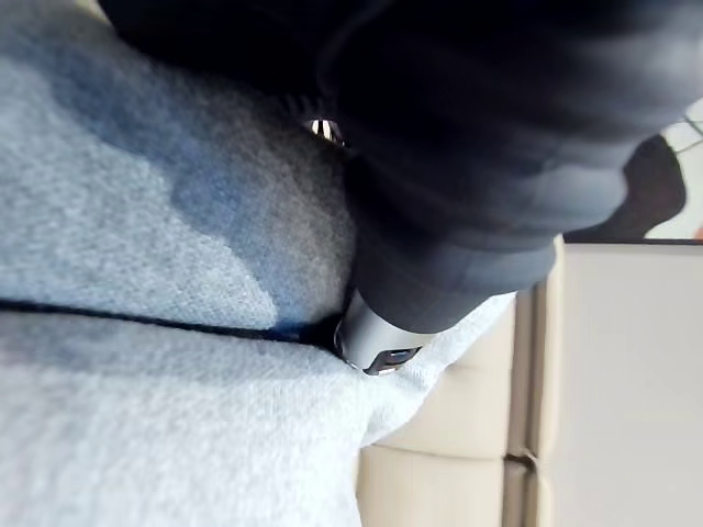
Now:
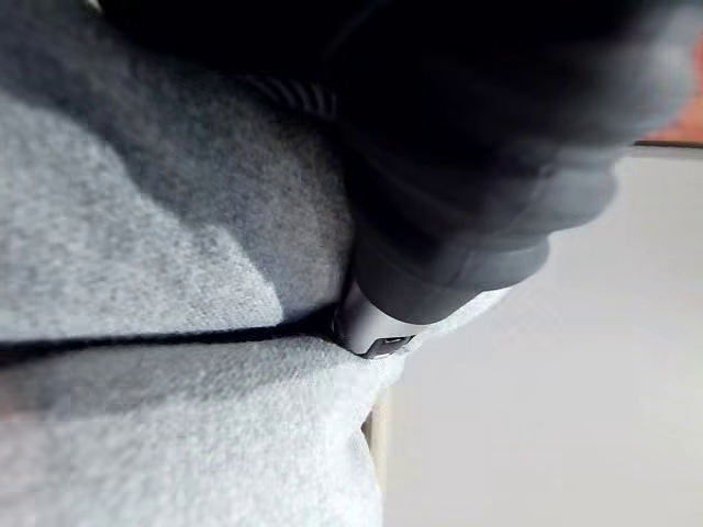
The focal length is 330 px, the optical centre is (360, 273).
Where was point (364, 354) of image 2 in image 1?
on the gripper
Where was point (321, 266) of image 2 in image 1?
moved
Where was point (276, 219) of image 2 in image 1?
moved
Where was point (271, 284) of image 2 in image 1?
moved
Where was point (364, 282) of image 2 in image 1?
on the gripper
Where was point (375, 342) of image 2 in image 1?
on the gripper
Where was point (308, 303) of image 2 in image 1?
moved
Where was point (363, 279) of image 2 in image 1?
on the gripper
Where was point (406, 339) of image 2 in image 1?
on the gripper
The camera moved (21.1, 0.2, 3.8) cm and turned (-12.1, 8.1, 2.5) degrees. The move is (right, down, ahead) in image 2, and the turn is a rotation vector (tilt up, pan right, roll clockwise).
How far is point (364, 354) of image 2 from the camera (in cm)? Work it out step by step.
In image 1: it moves with the camera, so can't triangulate
Depth by eye ≈ 9.3 cm
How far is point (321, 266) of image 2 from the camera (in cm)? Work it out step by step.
In image 1: it moved, so can't triangulate
Depth by eye ≈ 7.0 cm
